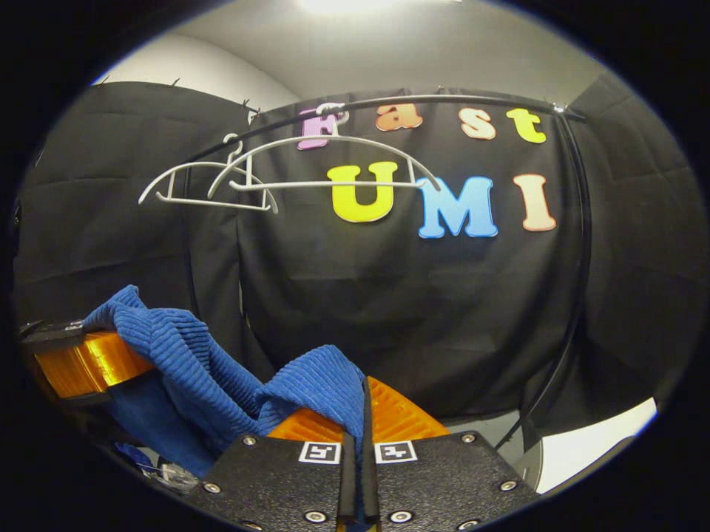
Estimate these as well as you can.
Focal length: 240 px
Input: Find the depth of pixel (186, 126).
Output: Roughly 30.0 inches
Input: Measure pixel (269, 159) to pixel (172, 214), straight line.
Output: Roughly 23.8 inches
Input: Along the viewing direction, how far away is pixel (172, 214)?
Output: Roughly 30.4 inches
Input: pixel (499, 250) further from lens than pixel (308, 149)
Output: No
